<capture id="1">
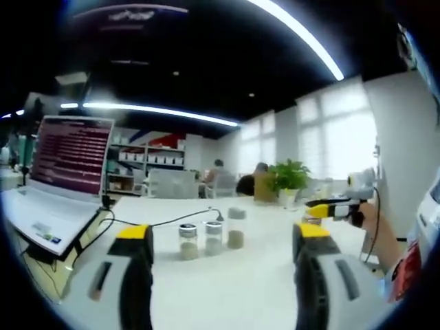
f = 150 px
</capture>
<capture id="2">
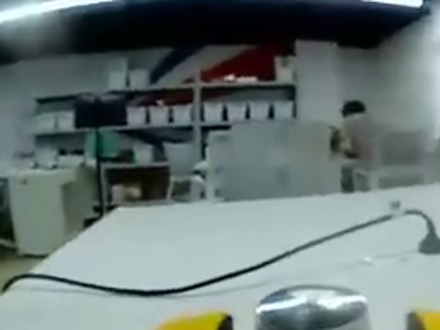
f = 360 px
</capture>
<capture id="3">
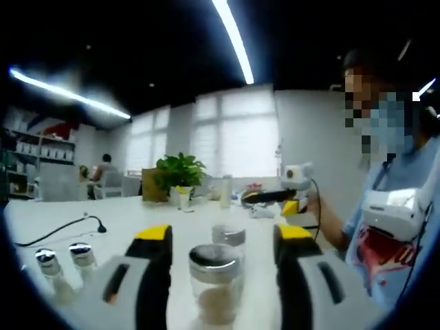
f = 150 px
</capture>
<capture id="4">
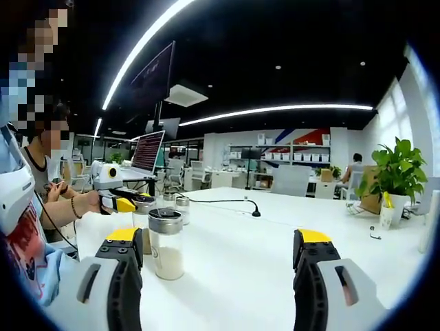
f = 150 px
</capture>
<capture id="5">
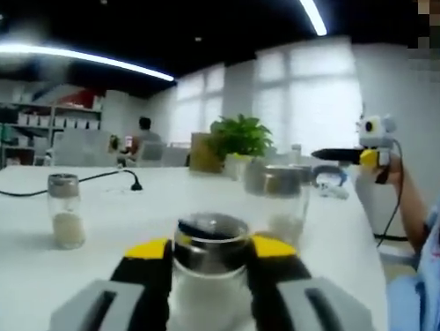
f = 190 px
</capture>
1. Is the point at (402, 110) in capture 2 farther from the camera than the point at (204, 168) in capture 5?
yes
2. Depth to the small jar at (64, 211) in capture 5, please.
158 millimetres
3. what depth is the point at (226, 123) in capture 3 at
2700 millimetres
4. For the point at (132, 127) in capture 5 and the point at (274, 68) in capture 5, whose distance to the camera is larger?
the point at (132, 127) in capture 5
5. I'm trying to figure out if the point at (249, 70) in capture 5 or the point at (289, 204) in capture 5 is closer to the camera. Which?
the point at (289, 204) in capture 5
